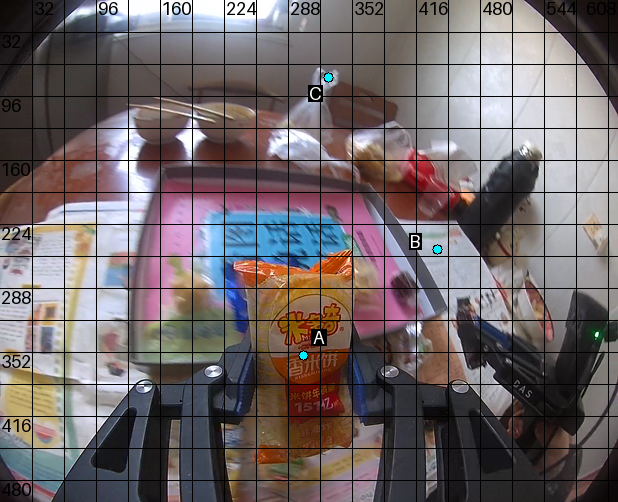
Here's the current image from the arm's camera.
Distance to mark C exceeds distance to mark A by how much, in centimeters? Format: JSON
{"result_cm": 28}
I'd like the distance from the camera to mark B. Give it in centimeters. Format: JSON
{"result_cm": 39}
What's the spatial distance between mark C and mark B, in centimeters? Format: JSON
{"result_cm": 40}
